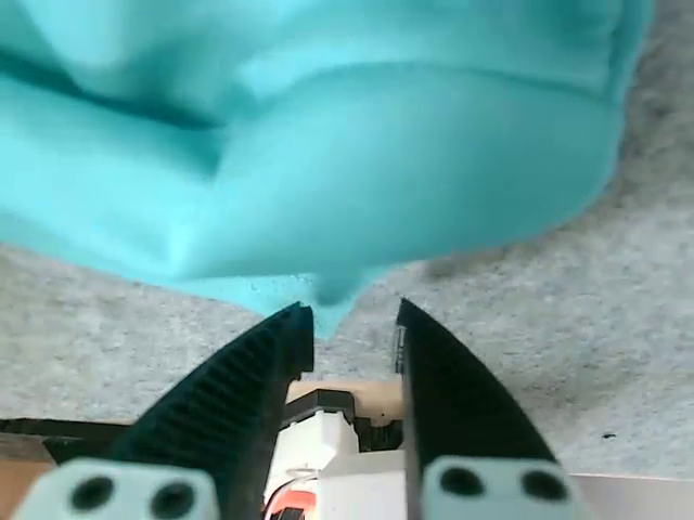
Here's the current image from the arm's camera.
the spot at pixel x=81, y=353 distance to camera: 156 mm
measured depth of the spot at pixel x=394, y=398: 186 mm
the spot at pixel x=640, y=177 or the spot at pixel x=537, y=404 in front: the spot at pixel x=640, y=177
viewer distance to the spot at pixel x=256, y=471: 92 mm
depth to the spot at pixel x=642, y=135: 95 mm
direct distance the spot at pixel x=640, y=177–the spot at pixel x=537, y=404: 114 mm
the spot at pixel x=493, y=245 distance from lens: 111 mm
